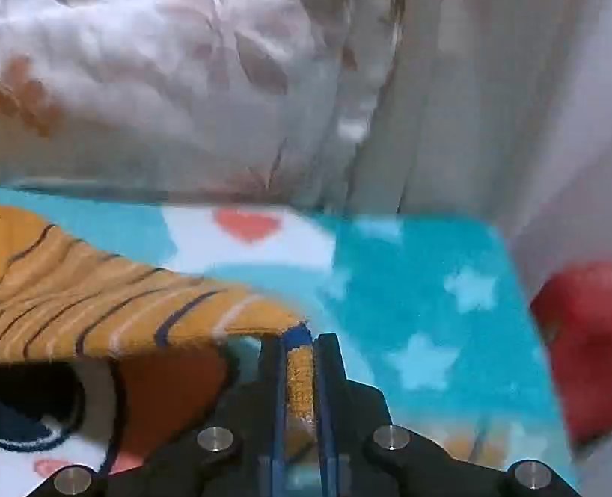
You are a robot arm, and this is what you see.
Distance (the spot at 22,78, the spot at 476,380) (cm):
45.2
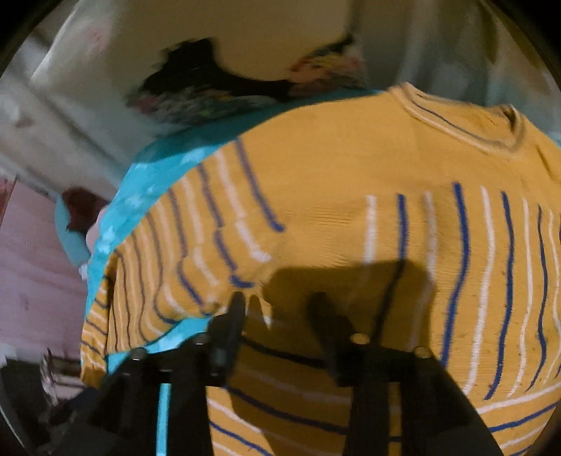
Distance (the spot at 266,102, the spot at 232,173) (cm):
9.4
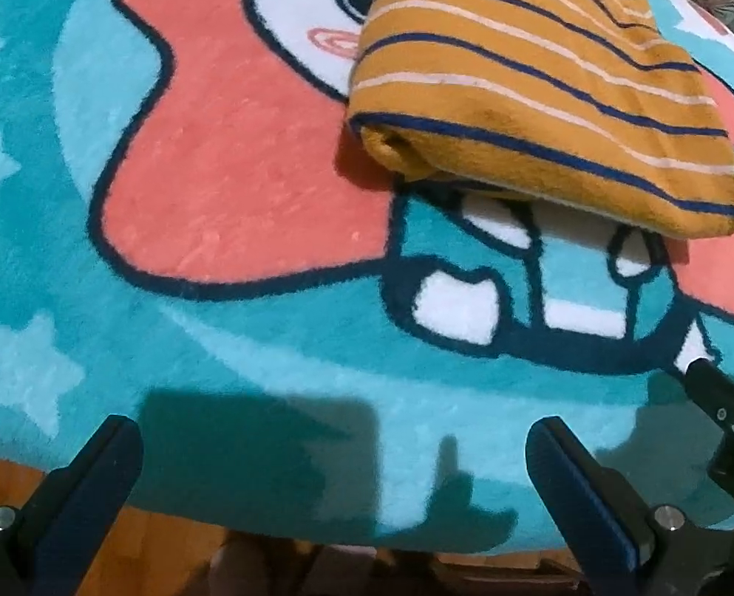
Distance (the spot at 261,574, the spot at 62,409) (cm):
78.4
